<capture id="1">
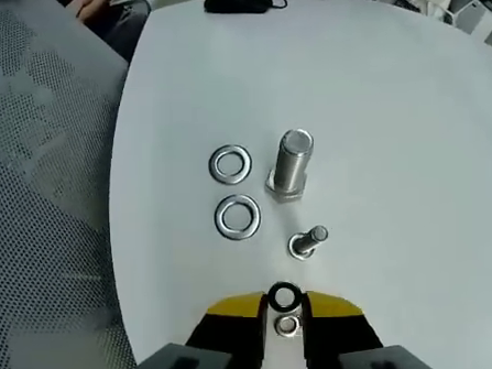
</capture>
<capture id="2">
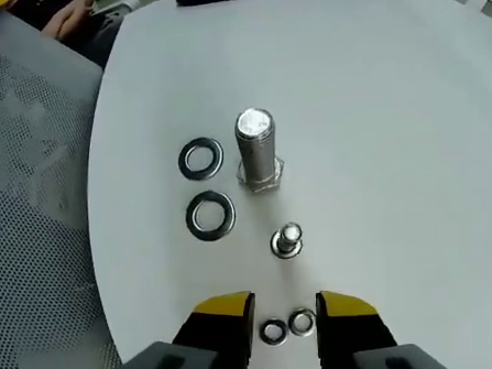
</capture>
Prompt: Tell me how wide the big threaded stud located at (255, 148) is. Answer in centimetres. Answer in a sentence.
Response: Side to side, the width of the big threaded stud located at (255, 148) is about 1.8 centimeters.

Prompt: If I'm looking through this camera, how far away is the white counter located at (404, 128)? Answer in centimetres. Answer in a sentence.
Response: The distance between the lens and the white counter located at (404, 128) is 18.5 centimeters.

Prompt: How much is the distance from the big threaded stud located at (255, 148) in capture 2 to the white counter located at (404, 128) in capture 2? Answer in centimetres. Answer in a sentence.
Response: The real-world distance between the big threaded stud located at (255, 148) in capture 2 and the white counter located at (404, 128) in capture 2 is approximately 15.1 centimeters.

